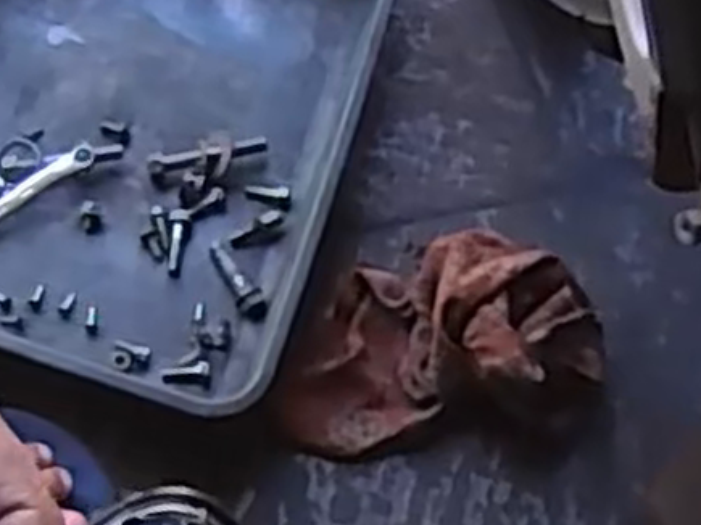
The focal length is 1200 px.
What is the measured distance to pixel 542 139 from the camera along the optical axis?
783 mm

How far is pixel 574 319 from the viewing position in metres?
0.666

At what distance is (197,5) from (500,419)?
321 millimetres

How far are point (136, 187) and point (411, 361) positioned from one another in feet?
0.634

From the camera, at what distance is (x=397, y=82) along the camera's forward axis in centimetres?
78.2

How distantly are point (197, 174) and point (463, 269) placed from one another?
166mm

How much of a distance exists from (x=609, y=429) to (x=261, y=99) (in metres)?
0.282

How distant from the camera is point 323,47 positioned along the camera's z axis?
0.779m

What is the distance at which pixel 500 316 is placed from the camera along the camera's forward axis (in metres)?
0.660

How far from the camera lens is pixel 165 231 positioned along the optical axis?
70.5 cm

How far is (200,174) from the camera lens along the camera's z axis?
0.716 meters

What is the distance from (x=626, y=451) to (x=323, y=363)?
0.575 feet

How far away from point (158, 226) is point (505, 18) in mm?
270

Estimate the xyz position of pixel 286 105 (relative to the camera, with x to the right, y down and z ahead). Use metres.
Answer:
(-0.041, -0.098, 0.758)

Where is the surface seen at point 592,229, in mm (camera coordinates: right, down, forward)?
(141, -19, 762)

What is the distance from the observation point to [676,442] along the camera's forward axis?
28.23 inches

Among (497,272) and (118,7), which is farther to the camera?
(118,7)

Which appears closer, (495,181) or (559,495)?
(559,495)

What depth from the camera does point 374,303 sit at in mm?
698

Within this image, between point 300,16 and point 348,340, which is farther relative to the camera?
point 300,16

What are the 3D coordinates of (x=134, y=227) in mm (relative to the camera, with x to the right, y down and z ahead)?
(-128, -21, 705)
